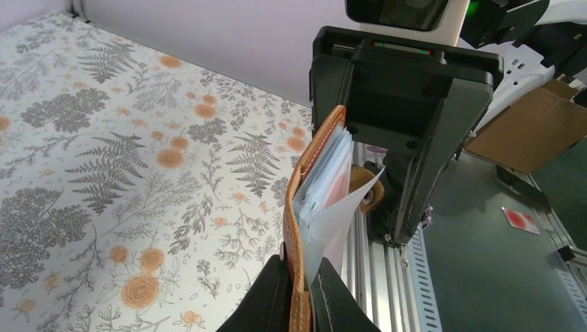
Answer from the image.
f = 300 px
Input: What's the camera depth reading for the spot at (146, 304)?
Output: 34.6 centimetres
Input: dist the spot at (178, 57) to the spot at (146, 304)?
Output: 61.6 centimetres
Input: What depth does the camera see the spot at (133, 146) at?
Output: 48.4 centimetres
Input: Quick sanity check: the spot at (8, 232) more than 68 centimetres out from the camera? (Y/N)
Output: N
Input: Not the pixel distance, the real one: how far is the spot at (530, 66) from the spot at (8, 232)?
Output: 66.1 centimetres
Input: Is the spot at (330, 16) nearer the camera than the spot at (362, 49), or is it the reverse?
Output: The spot at (362, 49)
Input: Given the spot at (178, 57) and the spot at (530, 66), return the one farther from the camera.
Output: The spot at (178, 57)
